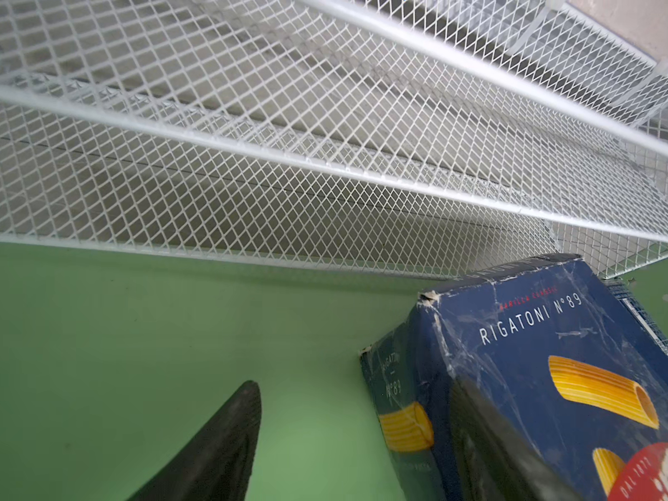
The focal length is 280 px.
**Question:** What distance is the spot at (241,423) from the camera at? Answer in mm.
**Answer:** 88 mm.

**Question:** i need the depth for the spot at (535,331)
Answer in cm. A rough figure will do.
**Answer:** Roughly 12 cm.

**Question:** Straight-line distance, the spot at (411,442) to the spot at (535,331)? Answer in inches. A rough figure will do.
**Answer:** Close to 3 in.

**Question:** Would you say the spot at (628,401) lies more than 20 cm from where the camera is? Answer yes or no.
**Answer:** No.

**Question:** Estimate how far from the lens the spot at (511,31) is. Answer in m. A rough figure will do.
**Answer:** Roughly 0.15 m.

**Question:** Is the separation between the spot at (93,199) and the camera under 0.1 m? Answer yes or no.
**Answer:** No.

